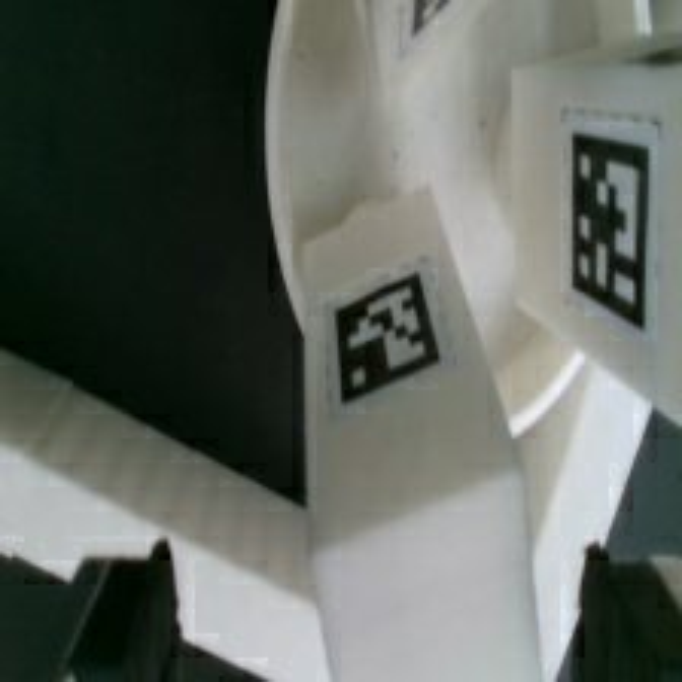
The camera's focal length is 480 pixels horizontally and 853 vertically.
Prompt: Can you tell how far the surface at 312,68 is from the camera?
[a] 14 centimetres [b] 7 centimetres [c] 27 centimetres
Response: a

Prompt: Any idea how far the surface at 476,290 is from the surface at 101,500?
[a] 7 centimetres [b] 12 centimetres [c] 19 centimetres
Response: b

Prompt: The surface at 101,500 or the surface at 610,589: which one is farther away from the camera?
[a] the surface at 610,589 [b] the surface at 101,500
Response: b

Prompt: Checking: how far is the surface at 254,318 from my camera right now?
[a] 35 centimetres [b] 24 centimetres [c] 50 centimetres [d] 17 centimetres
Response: d

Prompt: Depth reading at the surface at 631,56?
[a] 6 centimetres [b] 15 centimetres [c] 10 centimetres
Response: c

